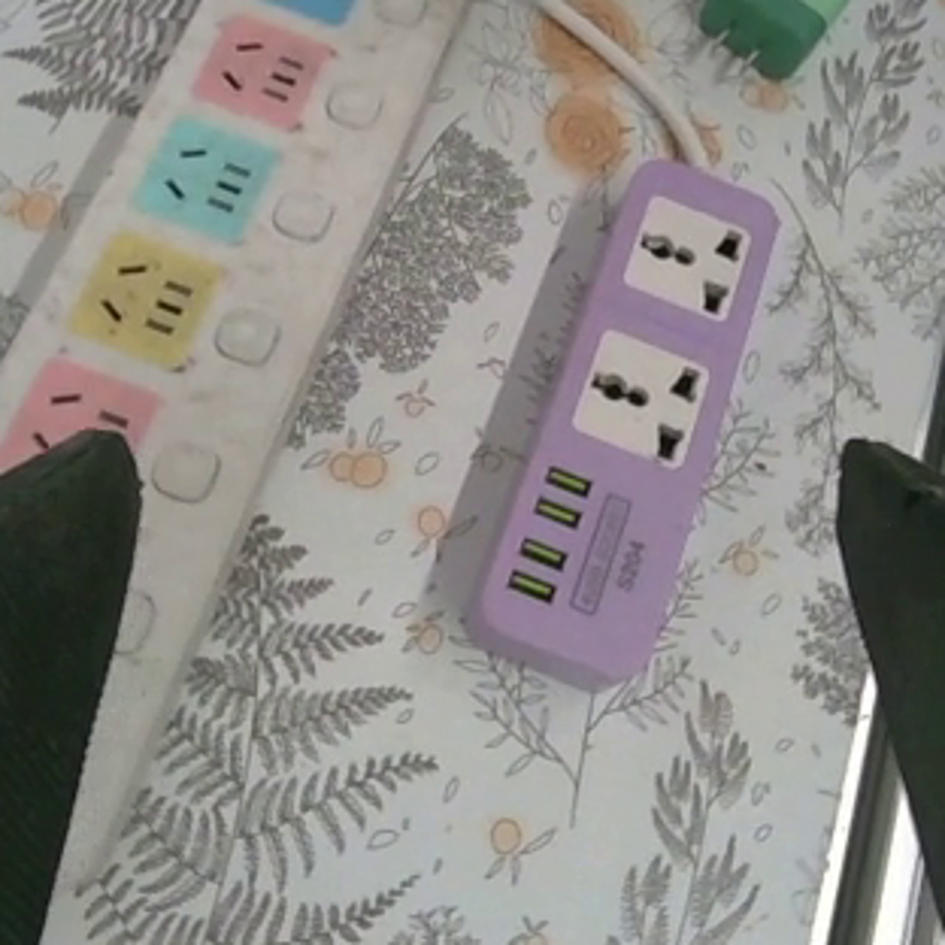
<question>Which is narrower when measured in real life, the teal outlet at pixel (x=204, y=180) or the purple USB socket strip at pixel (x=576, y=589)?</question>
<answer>The teal outlet</answer>
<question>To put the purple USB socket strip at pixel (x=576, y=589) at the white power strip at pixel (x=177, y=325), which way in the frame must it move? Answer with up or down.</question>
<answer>Up</answer>
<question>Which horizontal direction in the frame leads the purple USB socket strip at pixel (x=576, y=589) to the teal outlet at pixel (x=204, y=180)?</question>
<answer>Left</answer>
